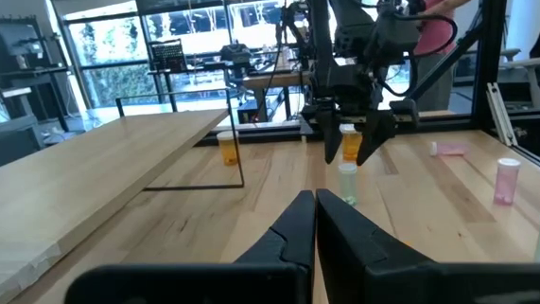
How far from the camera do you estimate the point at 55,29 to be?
13.090 ft

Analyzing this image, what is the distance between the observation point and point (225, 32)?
150.79 inches

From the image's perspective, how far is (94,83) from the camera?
4.241 meters

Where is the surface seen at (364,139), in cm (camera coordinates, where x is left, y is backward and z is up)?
(-13.7, -43.8, 1.8)

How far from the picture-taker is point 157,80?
4.083 metres

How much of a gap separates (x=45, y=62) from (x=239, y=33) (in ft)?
7.820

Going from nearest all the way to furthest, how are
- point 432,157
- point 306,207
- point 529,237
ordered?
point 306,207 < point 529,237 < point 432,157

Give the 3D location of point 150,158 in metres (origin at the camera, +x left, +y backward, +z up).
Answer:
(0.121, -0.317, -0.007)

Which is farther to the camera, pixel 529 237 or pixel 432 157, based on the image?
pixel 432 157

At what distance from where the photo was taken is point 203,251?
404 millimetres

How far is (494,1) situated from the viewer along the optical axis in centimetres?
59.5

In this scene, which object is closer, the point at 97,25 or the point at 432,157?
the point at 432,157

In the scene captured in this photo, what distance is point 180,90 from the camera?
405.1 cm

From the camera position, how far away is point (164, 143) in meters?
0.362

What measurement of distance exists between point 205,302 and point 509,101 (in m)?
2.568

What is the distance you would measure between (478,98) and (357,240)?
765 mm

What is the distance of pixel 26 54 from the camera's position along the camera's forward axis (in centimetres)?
364.0

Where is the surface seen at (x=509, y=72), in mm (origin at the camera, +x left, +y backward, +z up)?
(-1589, -1933, 527)

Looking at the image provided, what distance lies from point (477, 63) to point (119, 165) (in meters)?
0.727

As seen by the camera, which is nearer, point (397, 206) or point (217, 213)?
point (397, 206)

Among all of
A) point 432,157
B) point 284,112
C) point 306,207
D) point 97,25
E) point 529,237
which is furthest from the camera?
point 97,25

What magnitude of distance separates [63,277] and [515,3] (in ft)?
13.056

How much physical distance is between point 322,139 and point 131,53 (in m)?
4.062
